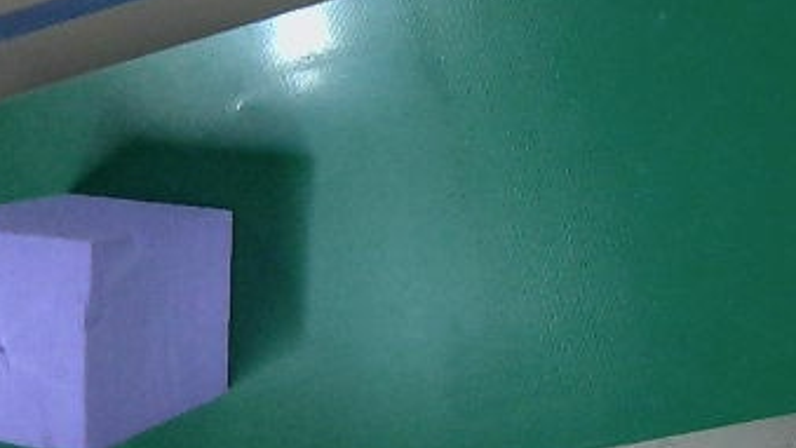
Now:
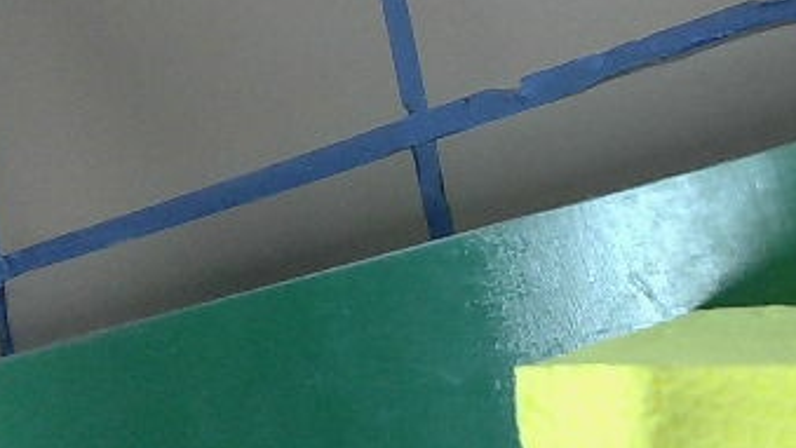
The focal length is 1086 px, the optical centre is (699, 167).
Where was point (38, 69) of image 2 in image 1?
out of view
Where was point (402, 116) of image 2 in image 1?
out of view
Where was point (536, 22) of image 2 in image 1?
out of view
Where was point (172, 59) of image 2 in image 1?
out of view
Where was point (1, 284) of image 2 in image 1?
out of view
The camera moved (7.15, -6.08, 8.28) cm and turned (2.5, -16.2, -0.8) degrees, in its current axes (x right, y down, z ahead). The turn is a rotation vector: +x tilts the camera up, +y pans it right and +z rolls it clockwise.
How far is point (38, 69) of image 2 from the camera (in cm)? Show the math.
Same point in image 1: out of view, so can't triangulate
Depth by eye ≈ 44.3 cm
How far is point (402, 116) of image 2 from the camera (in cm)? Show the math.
Same point in image 1: out of view, so can't triangulate
Depth by eye ≈ 35.2 cm
